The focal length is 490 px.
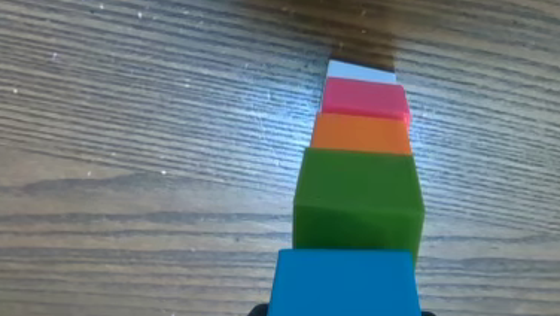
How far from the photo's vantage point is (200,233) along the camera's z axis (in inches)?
9.15

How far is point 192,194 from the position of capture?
0.223m

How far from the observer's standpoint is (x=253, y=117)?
0.666 feet

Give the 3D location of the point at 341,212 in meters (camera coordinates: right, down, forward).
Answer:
(0.012, 0.011, 0.096)

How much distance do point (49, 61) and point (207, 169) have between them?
7.3 cm

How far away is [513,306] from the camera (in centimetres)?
22.7

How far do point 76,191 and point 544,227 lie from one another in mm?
212

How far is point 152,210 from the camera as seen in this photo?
0.756ft

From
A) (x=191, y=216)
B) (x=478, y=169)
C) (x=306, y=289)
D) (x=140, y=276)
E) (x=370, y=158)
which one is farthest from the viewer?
(x=140, y=276)

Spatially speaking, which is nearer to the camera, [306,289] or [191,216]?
[306,289]

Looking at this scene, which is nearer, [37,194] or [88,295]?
[37,194]

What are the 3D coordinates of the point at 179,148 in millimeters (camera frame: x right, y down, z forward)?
(-42, -4, 214)

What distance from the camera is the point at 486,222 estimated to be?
0.685 ft

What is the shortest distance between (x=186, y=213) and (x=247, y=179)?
0.114 feet

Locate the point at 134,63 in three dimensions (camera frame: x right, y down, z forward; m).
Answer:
(-0.056, -0.037, 0.201)

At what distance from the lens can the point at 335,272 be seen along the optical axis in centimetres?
8.8

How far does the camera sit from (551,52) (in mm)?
174

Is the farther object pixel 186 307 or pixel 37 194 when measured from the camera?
pixel 186 307

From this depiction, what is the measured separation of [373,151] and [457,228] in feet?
0.385

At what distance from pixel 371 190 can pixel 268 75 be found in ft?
0.344

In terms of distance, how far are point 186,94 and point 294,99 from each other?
0.043 m

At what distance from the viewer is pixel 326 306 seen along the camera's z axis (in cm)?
8.1

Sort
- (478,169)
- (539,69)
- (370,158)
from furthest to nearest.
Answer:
(478,169) → (539,69) → (370,158)
